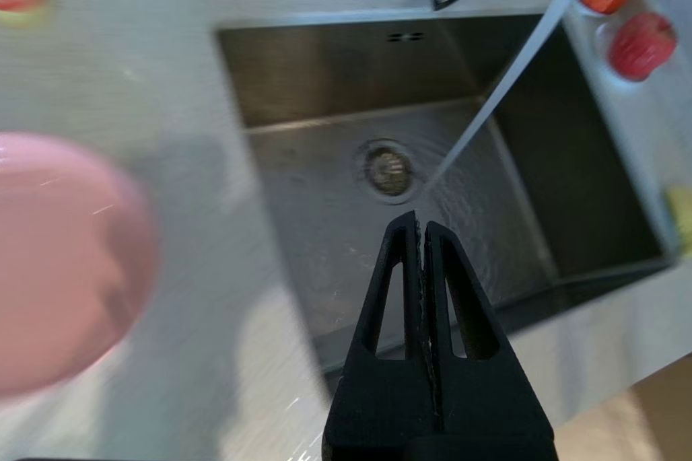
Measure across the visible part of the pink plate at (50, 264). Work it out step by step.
Real size ≈ 18.9 cm
Opposite edges: (50, 137), (50, 383)
Size in pixels = 383 − 137 = 246 px
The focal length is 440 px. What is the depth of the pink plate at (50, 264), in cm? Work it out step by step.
Depth = focal length × real size ÷ size in pixels = 440 × 18.9 ÷ 246 = 33.8 cm
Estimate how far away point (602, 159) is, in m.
0.634
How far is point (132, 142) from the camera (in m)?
0.372
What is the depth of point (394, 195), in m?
0.696
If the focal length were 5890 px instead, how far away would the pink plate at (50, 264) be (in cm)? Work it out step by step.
Depth = focal length × real size ÷ size in pixels = 5890 × 18.9 ÷ 246 = 452.5 cm
